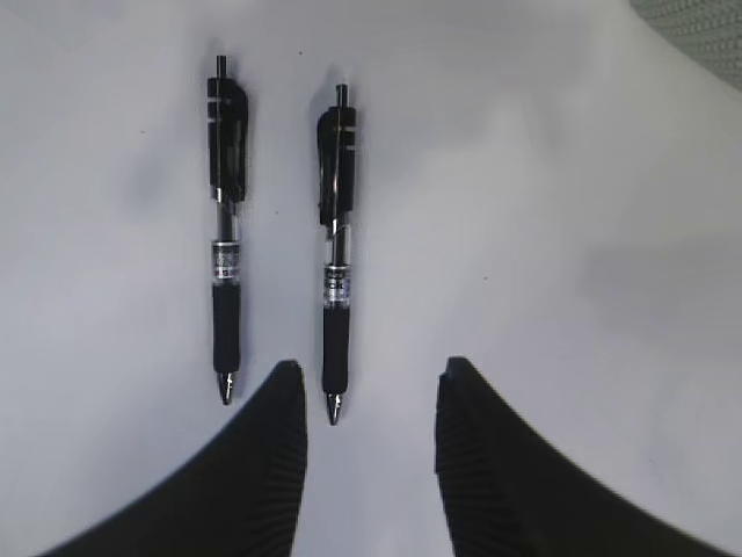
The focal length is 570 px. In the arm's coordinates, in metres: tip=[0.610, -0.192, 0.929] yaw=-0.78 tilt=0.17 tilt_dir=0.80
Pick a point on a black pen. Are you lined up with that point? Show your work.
Black pen: pixel (336, 127)
Going straight down, the gripper lands at: (362, 238)
Error right in the picture ≈ -0.010 m
Error up in the picture ≈ 0.047 m
Picture right, in the arm's axes = (cos(yaw), sin(yaw)) = (cos(-0.78), sin(-0.78)) = (0.711, -0.703)
Picture up, in the arm's axes = (-sin(yaw), cos(yaw)) = (0.703, 0.711)
Move = error right · picture right + error up · picture up = -0.010 · (0.711, -0.703) + 0.047 · (0.703, 0.711) = (0.026, 0.040) m
New position = tip + move = (0.610, -0.192) + (0.026, 0.040) = (0.636, -0.152) m
Distance to move = √(0.026² + 0.040²) = 0.048 m
Lined up (within 0.02 m)? 0.048 ≥ 0.02, so no
